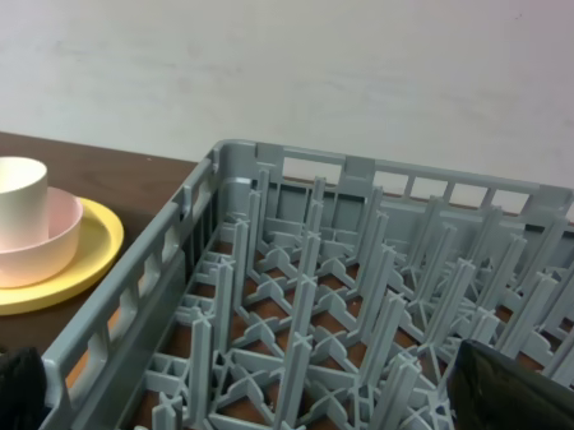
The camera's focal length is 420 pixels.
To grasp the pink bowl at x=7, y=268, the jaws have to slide left.
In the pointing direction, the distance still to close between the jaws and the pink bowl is 211 millimetres.
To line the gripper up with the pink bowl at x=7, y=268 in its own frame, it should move 187 millimetres left and 94 millimetres down.
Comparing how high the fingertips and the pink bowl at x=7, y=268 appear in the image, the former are lower.
